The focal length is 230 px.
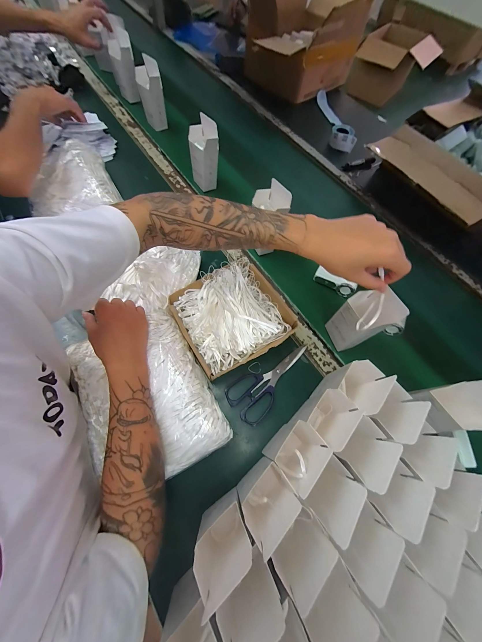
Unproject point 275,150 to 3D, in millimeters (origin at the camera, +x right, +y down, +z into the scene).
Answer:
(120, -593, 802)

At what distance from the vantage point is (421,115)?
2.013ft

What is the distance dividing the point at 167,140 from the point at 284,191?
566 mm

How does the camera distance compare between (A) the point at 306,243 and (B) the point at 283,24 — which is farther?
(B) the point at 283,24

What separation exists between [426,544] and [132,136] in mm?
1076

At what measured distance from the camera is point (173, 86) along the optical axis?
87.6 centimetres

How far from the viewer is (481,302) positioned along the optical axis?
21.65 inches

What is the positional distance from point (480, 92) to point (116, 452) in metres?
1.164

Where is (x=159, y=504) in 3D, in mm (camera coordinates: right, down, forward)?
(-106, 238, 299)

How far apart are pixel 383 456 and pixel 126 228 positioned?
0.408 meters

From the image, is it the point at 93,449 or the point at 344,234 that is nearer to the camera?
the point at 344,234

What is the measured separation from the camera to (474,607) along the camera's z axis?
0.741ft

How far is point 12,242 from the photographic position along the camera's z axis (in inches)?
7.75

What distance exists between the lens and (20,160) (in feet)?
1.484

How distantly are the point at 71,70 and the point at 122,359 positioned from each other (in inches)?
42.05

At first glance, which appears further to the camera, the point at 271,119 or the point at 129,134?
the point at 271,119

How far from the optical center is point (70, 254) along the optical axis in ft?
0.750

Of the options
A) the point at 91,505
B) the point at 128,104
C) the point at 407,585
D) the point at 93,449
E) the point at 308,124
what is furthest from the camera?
the point at 308,124

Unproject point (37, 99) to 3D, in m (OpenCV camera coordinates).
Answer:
(-0.480, -0.524, 0.544)

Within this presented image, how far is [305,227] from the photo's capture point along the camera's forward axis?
11.33 inches

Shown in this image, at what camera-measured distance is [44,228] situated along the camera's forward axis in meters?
0.222

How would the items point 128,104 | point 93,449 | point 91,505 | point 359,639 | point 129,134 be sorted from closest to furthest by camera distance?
point 359,639 < point 91,505 < point 93,449 < point 129,134 < point 128,104

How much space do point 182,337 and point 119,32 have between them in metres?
0.949
